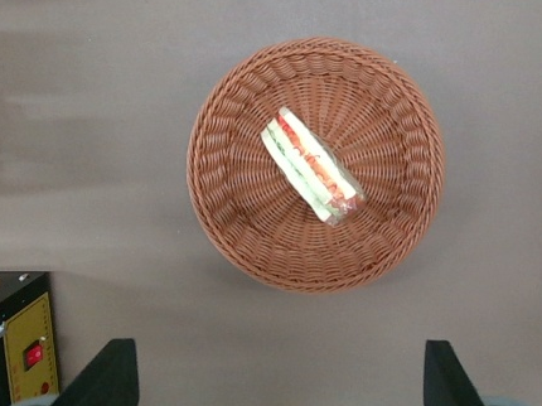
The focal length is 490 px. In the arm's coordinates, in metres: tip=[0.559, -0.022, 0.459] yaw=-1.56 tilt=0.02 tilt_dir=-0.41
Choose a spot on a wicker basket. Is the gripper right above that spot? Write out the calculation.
Wicker basket: at (231, 203)
Spot straight below the gripper: (304, 192)
Error right in the picture: about -0.091 m
Error up in the picture: about -0.027 m
Picture right, in the arm's axes = (cos(yaw), sin(yaw)) = (cos(-1.56), sin(-1.56)) = (0.011, -1.000)
Picture up, in the arm's axes = (-sin(yaw), cos(yaw)) = (1.000, 0.011)
Move = error right * picture right + error up * picture up = -0.091 * (0.011, -1.000) + (-0.027) * (1.000, 0.011) = (-0.028, 0.091) m
Goal = tip + move = (0.559, -0.022) + (-0.028, 0.091) = (0.531, 0.069) m
Length of the move = sqrt((-0.028)^2 + 0.091^2) = 0.095 m
Lined up (within 0.02 m)? 0.095 >= 0.02, so no
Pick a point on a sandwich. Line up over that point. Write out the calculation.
Sandwich: at (313, 164)
Spot straight below the gripper: (304, 192)
Error right in the picture: about 0.009 m
Error up in the picture: about 0.028 m
Picture right, in the arm's axes = (cos(yaw), sin(yaw)) = (cos(-1.56), sin(-1.56)) = (0.011, -1.000)
Picture up, in the arm's axes = (-sin(yaw), cos(yaw)) = (1.000, 0.011)
Move = error right * picture right + error up * picture up = 0.009 * (0.011, -1.000) + 0.028 * (1.000, 0.011) = (0.028, -0.009) m
Goal = tip + move = (0.559, -0.022) + (0.028, -0.009) = (0.587, -0.031) m
Length of the move = sqrt(0.028^2 + (-0.009)^2) = 0.029 m
Lined up before the move (within 0.02 m)? 0.029 >= 0.02, so no
